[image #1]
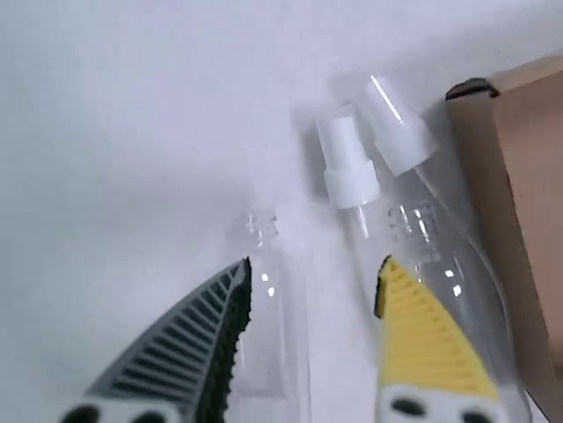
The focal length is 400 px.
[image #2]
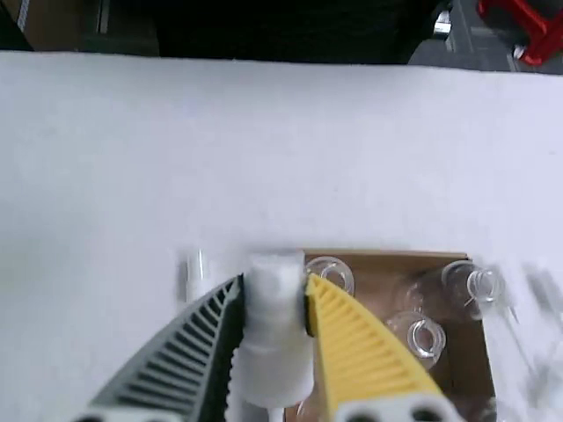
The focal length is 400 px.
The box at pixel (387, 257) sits 13.1 inches from the camera.
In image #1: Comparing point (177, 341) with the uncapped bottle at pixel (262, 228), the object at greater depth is the uncapped bottle at pixel (262, 228).
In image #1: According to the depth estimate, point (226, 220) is 8.4 inches from the camera.
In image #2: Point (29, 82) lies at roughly 15.3 inches from the camera.
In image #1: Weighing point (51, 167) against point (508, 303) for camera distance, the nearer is point (508, 303).
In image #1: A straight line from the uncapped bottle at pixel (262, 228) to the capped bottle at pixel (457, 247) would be 4.0 inches long.
